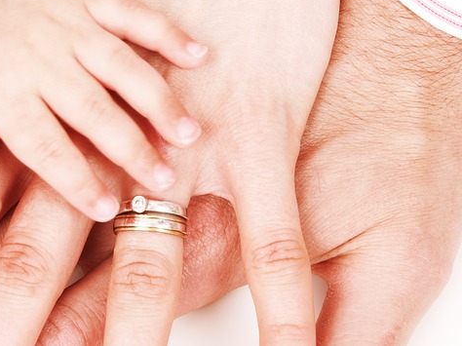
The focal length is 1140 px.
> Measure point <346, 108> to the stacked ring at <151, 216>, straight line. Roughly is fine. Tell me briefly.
Approximately 8 centimetres.
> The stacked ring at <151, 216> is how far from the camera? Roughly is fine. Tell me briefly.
Roughly 32 centimetres.
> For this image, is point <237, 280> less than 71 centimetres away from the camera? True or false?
True
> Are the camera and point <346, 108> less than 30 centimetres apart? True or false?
False
